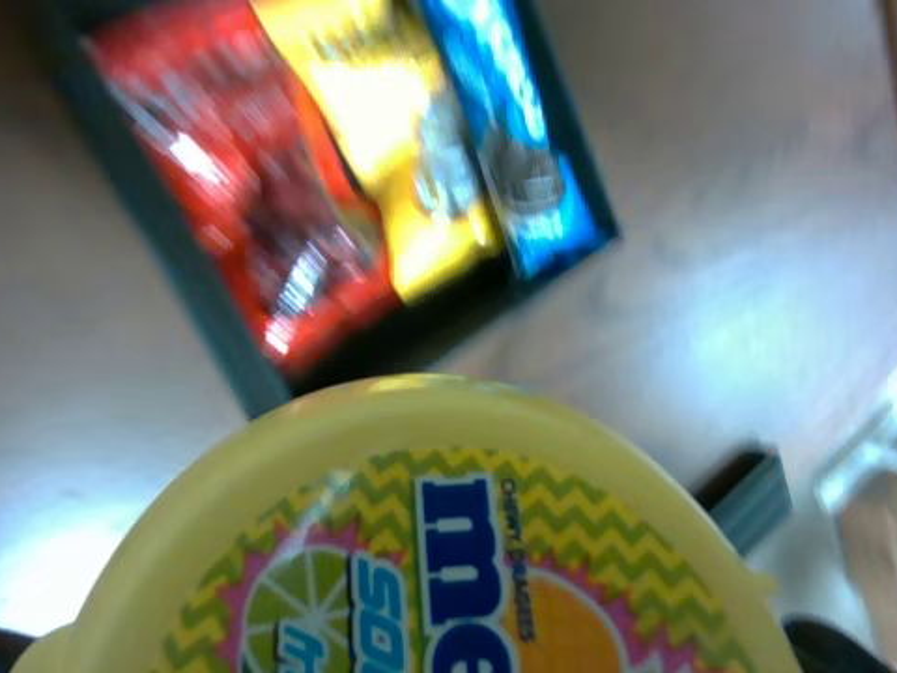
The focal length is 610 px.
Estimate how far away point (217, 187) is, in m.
0.250
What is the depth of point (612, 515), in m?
0.069
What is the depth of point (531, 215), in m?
0.278
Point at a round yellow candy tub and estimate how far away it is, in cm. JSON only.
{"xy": [428, 526], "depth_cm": 6.9}
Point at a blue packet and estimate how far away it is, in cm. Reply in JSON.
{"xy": [548, 223], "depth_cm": 28.0}
